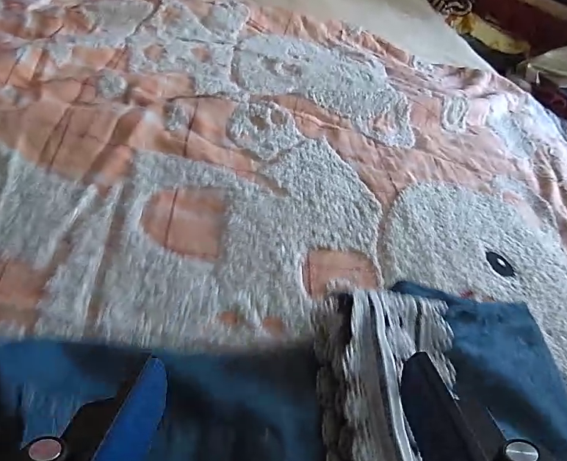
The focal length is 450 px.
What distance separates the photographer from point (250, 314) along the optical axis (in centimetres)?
22.0

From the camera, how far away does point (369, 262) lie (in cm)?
27.5

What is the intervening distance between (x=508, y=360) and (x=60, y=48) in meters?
0.392

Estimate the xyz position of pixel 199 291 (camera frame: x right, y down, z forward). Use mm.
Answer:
(-41, 30, 219)

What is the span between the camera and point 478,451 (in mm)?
72

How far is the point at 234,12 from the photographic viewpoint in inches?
18.66

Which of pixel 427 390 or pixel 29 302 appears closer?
pixel 427 390

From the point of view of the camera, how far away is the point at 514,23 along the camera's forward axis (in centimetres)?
151.6

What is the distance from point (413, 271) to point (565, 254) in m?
0.221

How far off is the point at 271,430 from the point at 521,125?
0.621 meters

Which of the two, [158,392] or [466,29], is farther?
[466,29]

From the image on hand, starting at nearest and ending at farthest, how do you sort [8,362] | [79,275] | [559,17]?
[8,362], [79,275], [559,17]

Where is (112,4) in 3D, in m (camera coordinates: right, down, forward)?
(-0.173, -0.232, 0.399)

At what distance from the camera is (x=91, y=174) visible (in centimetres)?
24.5

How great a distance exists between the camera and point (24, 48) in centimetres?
30.2

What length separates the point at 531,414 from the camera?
0.205 metres

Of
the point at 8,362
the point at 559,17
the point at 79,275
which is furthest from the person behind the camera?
the point at 559,17

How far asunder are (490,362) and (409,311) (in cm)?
5.9

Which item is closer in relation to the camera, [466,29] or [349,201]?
[349,201]

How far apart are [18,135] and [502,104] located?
2.152ft

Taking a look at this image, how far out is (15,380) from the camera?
0.122 meters

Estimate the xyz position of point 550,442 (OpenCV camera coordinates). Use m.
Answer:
(0.149, 0.115, 0.200)

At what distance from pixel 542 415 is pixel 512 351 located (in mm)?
42
